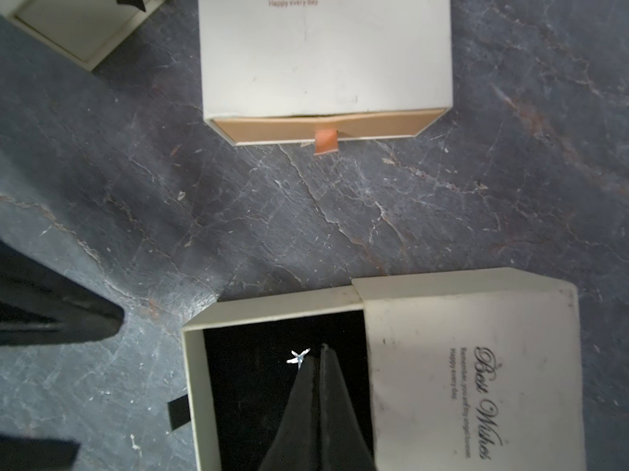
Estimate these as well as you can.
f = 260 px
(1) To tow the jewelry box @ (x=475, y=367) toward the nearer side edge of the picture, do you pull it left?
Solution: No.
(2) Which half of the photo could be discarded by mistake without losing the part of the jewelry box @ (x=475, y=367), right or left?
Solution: Left.
